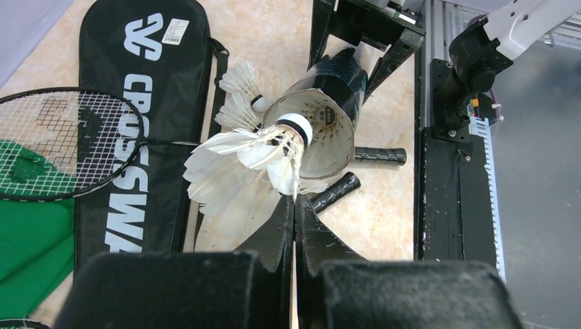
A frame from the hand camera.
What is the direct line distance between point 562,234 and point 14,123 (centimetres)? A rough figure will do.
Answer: about 89 cm
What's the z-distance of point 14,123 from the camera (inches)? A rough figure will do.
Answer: about 18 in
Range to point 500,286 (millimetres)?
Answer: about 32 mm
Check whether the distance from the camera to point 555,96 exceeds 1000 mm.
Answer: no
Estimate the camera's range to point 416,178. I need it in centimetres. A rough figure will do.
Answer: about 52 cm
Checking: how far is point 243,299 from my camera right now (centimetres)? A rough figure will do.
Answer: about 3 cm
